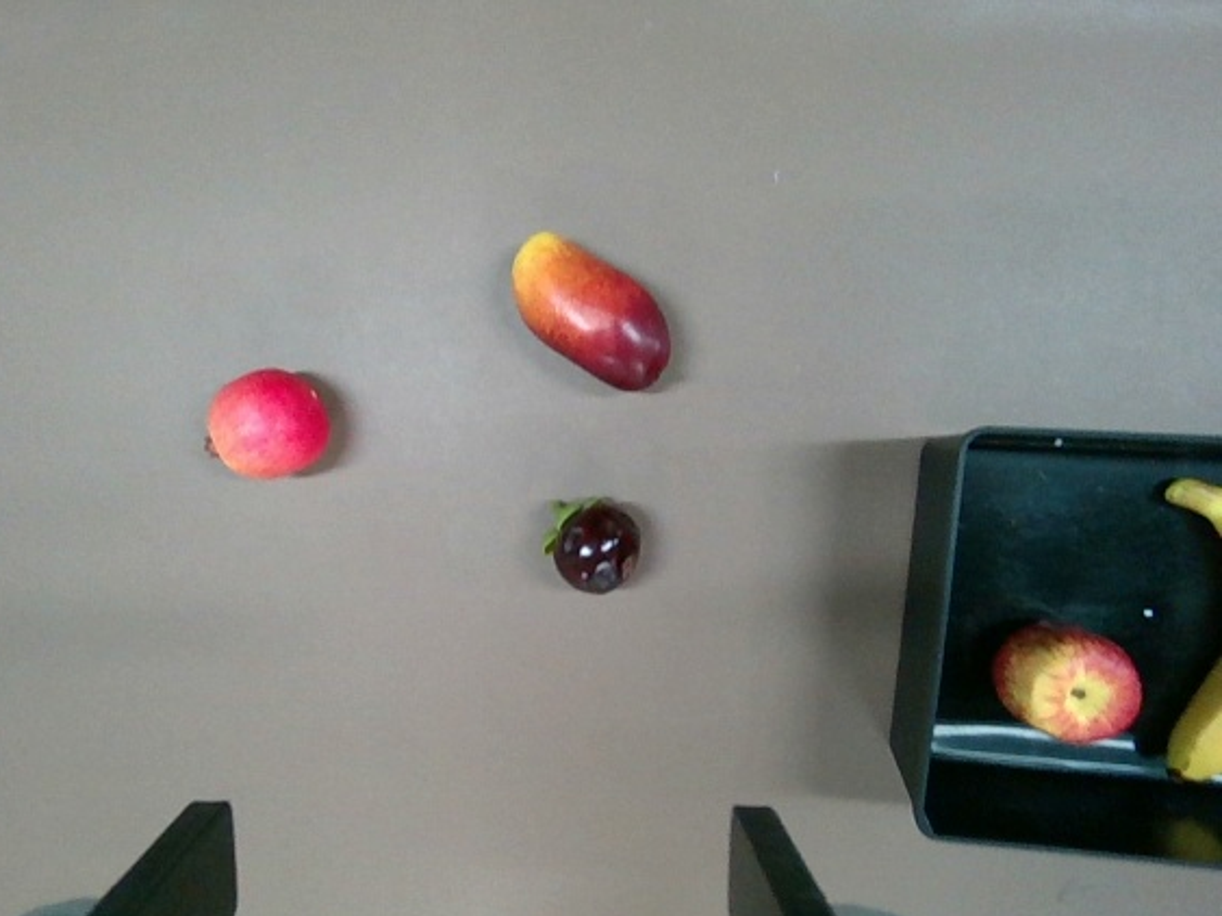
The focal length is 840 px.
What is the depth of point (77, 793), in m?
0.693
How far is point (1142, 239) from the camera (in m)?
0.514
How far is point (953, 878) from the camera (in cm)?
59.1
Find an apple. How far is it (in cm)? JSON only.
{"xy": [1068, 684], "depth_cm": 49.7}
